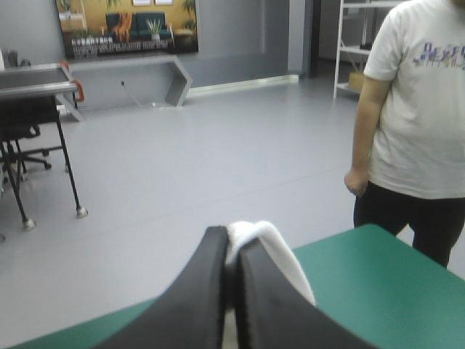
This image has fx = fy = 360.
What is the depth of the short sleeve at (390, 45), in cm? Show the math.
True span ≈ 8.0 cm
Edges: (375, 40), (402, 49)
Span in the image = √((402 − 375)² + (49 − 40)²) = 28 px
Distance = focal length × true span ÷ span in the image = 360 × 8.0 ÷ 28 = 102.9 cm
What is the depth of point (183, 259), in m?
2.023
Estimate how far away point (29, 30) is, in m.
3.752
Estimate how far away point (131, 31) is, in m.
4.060
